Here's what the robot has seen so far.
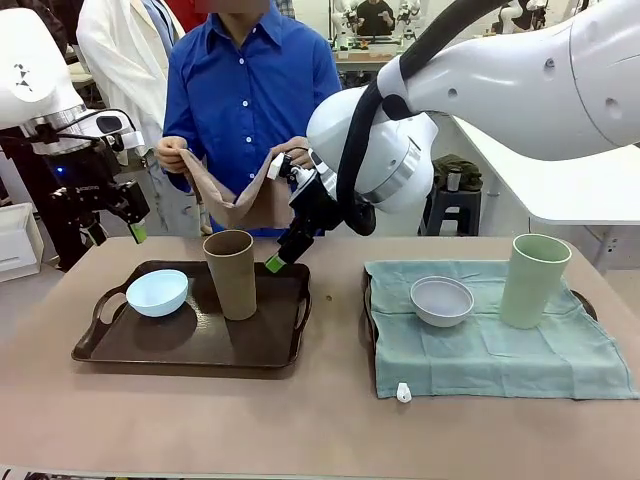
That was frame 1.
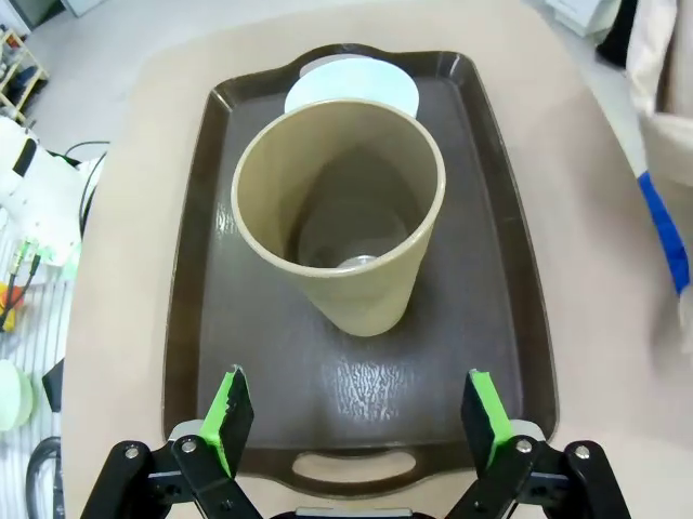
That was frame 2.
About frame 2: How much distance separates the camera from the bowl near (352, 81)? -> ~329 millimetres
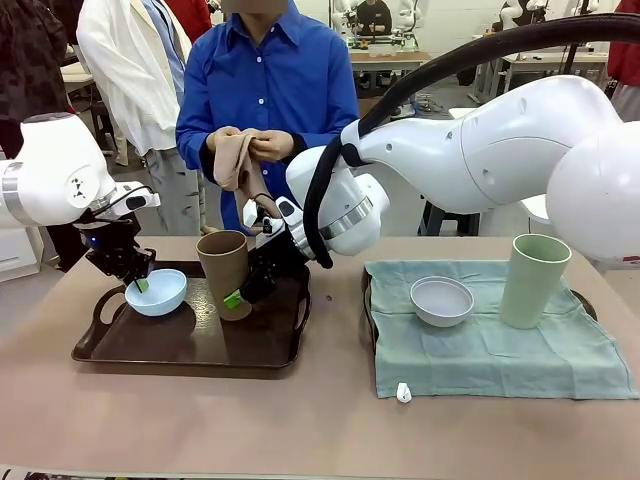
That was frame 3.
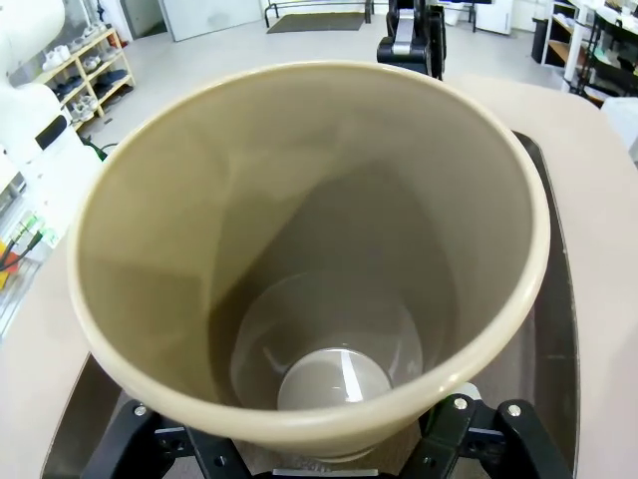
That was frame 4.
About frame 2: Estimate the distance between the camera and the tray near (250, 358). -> ~296 millimetres
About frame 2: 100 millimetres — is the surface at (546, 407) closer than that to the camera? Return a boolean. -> false
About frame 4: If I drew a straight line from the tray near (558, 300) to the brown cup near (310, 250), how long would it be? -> ~160 millimetres
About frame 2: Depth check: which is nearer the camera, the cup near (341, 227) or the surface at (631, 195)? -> the cup near (341, 227)
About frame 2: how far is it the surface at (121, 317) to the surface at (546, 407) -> ~367 millimetres
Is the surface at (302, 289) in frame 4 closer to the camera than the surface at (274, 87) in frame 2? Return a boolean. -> true
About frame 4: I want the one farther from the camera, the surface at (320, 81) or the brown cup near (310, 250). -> the brown cup near (310, 250)
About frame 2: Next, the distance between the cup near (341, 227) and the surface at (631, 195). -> ~288 millimetres
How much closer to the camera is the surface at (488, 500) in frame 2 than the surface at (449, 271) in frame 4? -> 42 millimetres
